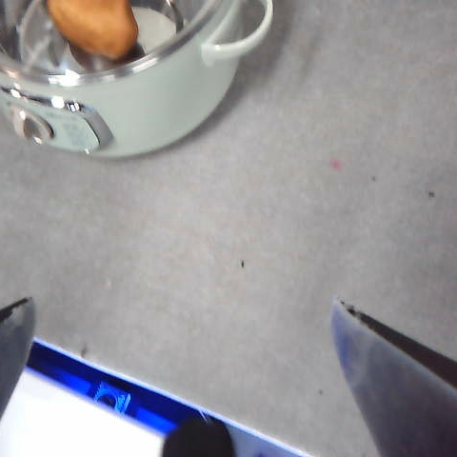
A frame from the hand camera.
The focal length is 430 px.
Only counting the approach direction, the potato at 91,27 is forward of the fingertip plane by 0.283 m.
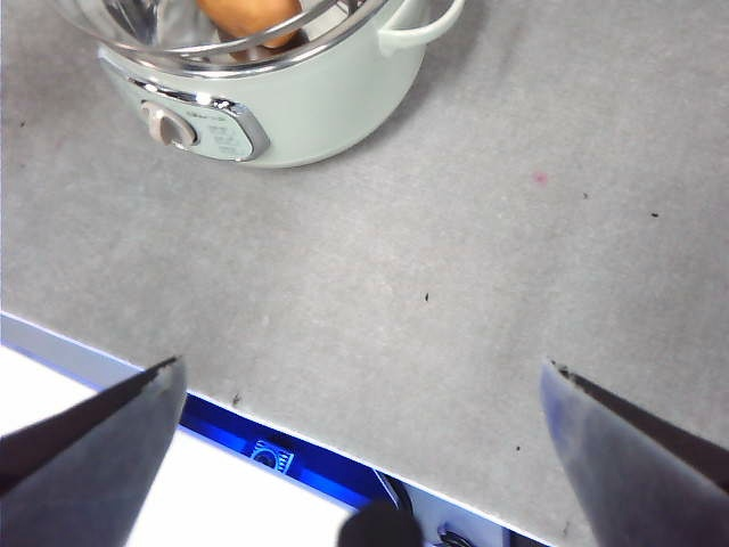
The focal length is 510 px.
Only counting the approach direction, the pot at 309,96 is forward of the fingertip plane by 0.233 m.
